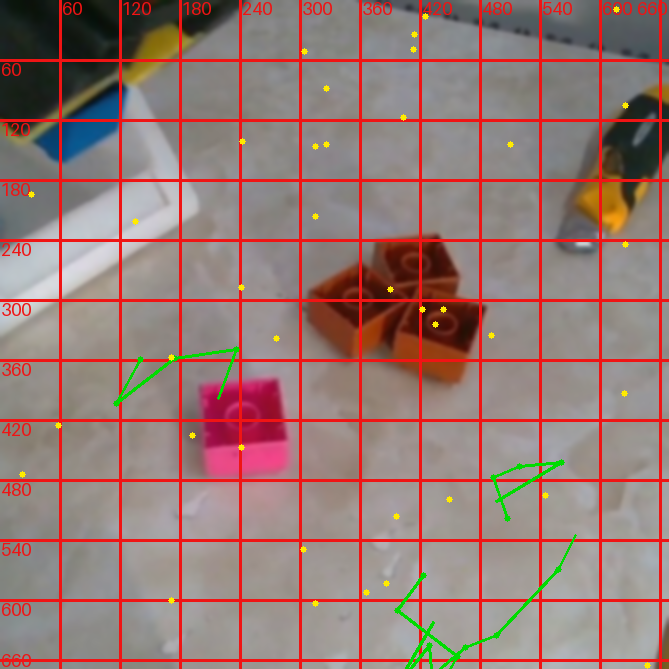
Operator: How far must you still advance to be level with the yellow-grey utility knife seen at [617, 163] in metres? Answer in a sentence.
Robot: Only counting the approach direction, the yellow-grey utility knife seen at [617, 163] is forward of the fingertip plane by 0.335 metres.
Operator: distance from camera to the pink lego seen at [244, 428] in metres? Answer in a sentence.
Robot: The pink lego seen at [244, 428] lies at roughly 0.279 metres from the camera.
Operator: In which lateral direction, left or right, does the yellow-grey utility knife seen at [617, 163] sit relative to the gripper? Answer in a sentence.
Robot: Measured against the claw, the yellow-grey utility knife seen at [617, 163] lies right.
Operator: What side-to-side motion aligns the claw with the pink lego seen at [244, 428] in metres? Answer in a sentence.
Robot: The TCP must translate sideways to align with the pink lego seen at [244, 428], by 0.016 metres to the left.
